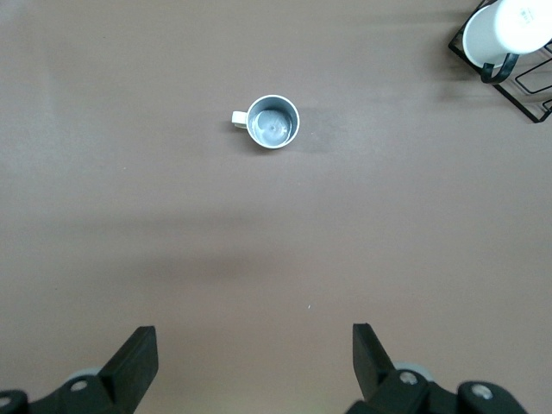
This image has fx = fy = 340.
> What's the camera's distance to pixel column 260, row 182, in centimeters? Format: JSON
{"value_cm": 62.5}
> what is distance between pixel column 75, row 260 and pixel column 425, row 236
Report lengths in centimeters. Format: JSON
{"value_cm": 67.6}
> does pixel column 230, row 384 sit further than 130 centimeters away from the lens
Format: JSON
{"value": false}
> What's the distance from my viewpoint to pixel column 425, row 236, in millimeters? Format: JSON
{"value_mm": 639}
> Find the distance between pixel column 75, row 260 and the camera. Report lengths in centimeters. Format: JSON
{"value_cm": 64.0}
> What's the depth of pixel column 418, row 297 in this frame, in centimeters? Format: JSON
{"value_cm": 65.4}
